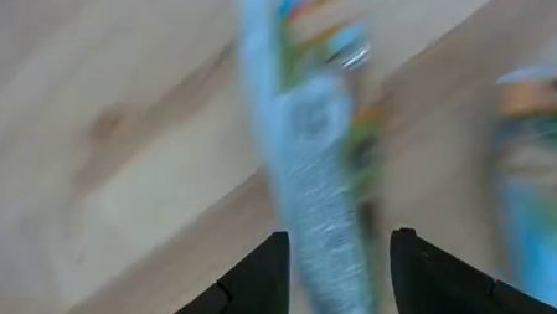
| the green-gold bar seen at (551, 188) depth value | 13.3 cm. |
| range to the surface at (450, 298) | 6.9 cm. |
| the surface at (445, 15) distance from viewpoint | 14.9 cm. |
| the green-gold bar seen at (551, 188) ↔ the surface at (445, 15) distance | 7.3 cm. |
